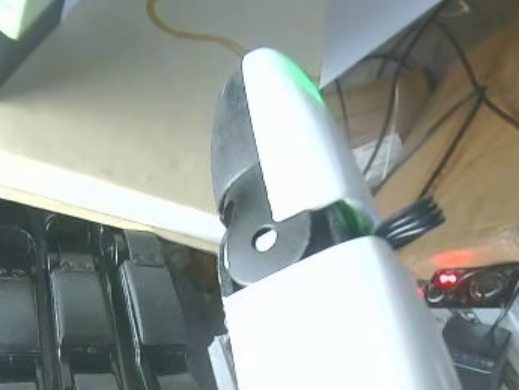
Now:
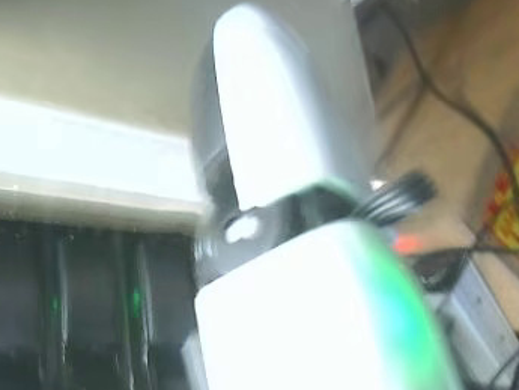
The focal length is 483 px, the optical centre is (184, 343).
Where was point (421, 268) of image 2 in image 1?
[477, 283]
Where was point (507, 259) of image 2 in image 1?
out of view
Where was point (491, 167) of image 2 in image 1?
out of view
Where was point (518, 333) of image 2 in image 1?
out of view
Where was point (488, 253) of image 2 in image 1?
out of view
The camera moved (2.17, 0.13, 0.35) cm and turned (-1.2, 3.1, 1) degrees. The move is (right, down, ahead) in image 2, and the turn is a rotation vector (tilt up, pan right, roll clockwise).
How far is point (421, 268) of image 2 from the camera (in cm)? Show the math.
In image 1: (477, 283)
Lens distortion: too large to triangulate
Estimated depth ~ 42.7 cm
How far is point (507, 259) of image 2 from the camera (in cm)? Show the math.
In image 1: out of view, so can't triangulate
Estimated depth ~ 39.5 cm
